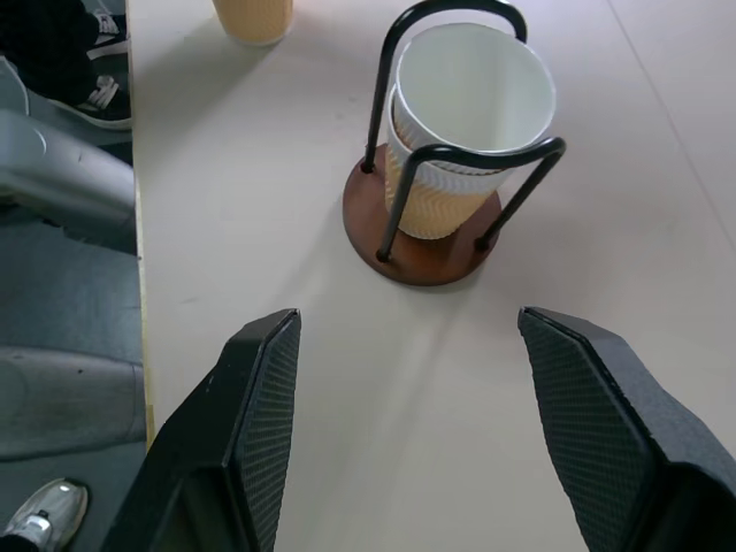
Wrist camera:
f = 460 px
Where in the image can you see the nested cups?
(x=466, y=127)
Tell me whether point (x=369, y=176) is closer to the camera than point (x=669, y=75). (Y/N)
Y
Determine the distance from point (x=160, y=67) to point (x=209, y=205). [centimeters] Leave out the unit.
12.0
